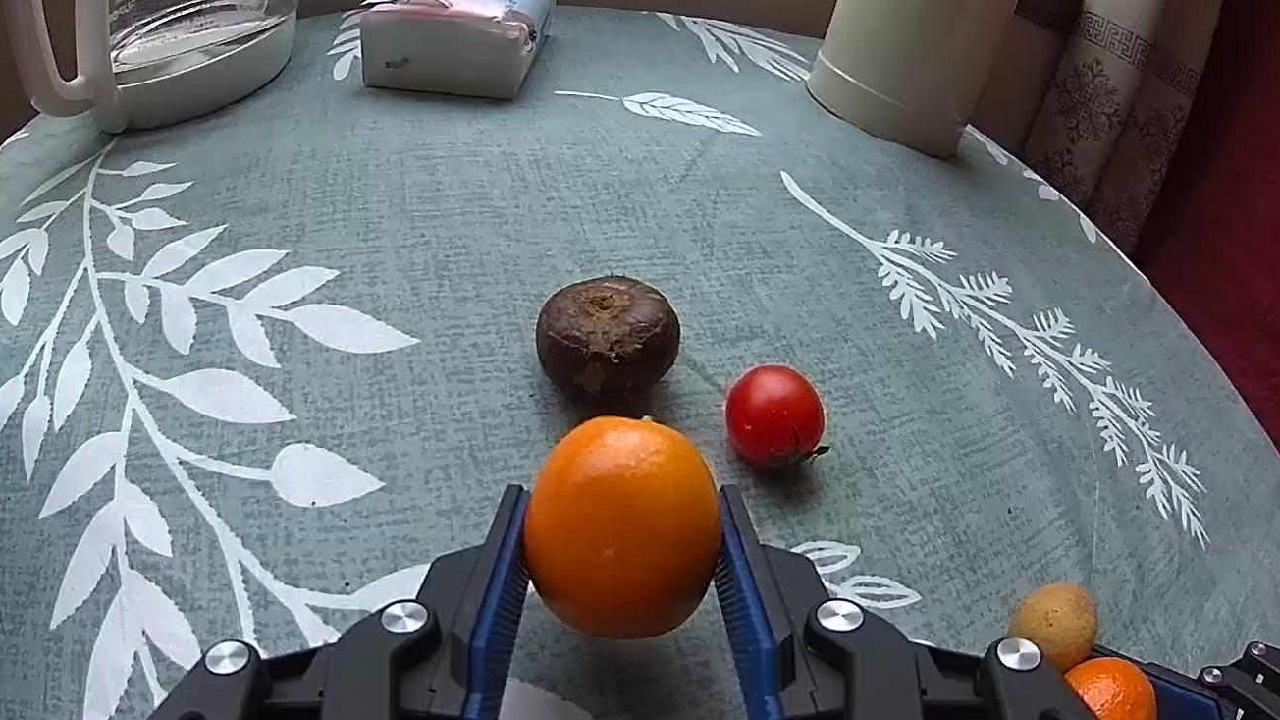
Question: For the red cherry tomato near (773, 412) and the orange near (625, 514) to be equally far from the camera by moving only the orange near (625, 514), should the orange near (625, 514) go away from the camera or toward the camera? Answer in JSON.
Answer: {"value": "away from the camera"}

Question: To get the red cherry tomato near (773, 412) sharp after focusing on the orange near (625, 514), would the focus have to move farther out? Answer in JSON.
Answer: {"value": "yes"}

